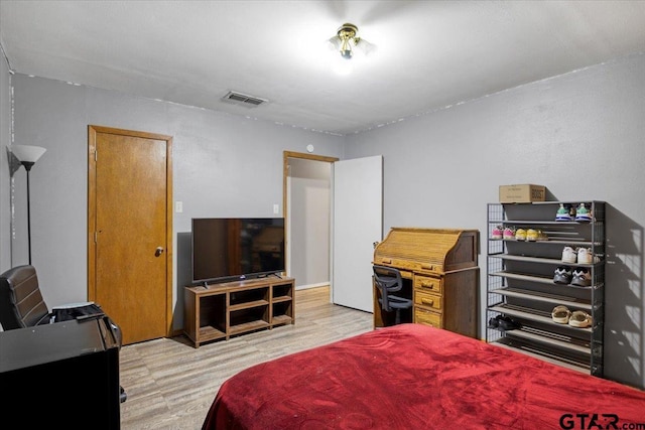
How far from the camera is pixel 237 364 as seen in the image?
306 cm

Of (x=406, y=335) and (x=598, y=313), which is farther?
(x=598, y=313)

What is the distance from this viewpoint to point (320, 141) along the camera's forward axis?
4992mm

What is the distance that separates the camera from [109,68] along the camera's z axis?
2.87 m

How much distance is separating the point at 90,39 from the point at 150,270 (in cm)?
215

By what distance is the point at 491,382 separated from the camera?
1.50 metres

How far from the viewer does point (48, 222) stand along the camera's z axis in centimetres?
306

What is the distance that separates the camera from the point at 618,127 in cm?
271

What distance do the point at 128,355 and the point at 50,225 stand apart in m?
1.36

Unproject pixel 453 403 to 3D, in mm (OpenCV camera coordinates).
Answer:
(500, 722, 1339)

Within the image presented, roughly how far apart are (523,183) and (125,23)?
340 cm

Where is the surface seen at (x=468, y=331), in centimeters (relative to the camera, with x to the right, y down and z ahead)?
(145, 117, 349)

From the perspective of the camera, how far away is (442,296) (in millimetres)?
3238

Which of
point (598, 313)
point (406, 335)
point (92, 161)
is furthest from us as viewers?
point (92, 161)

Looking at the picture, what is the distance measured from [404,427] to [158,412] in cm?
186

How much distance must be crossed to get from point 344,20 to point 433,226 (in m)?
2.56

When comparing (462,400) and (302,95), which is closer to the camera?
(462,400)

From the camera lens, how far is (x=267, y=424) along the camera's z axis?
124 centimetres

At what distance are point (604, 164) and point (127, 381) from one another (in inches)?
163

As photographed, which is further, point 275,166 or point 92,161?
point 275,166

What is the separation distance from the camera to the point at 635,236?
8.60ft

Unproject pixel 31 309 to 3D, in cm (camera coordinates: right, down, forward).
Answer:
(-177, 58, 213)

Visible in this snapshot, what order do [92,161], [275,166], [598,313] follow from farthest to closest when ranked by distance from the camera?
1. [275,166]
2. [92,161]
3. [598,313]
